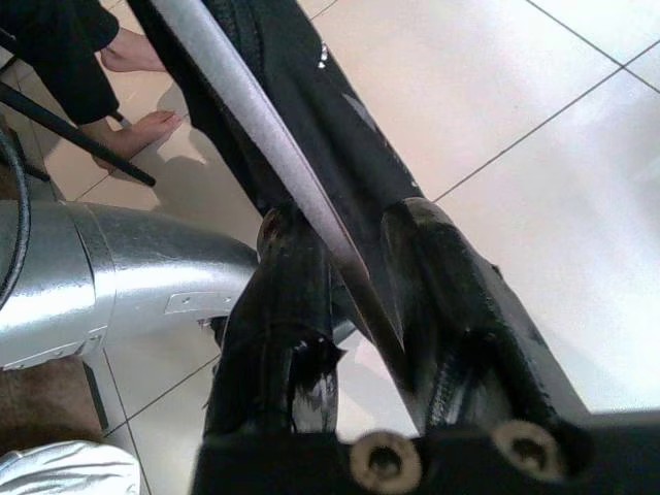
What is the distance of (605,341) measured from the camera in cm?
54.1

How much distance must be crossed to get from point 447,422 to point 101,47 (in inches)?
42.13

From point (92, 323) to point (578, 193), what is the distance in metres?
0.63

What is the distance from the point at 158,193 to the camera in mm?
947

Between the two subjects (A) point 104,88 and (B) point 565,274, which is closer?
(B) point 565,274

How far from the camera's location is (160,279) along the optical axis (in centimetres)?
27.6

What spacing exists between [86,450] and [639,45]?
1.07 metres

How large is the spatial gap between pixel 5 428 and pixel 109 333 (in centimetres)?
54.0

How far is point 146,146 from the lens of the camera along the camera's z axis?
3.356ft

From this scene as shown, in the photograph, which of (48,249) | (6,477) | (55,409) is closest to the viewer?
(48,249)

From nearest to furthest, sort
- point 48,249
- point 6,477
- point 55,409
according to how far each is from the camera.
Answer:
point 48,249 < point 6,477 < point 55,409

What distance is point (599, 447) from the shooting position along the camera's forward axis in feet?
0.18

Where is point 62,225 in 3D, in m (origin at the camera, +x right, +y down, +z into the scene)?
(-0.156, -0.009, 0.239)

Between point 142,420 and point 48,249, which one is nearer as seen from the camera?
point 48,249

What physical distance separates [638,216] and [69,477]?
88.6cm

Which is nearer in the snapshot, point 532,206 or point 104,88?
point 532,206

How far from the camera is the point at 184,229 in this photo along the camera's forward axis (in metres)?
0.31

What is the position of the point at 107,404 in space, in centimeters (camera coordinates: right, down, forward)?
(-44.4, 32.5, 81.8)

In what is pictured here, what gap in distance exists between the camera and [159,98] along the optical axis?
1.05 metres

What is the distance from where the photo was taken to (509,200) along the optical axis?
64.4cm

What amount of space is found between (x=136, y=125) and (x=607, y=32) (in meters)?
0.99

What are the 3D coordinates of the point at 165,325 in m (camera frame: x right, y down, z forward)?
(-0.125, 0.063, 0.311)

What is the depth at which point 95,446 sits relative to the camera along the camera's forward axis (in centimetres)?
66.1
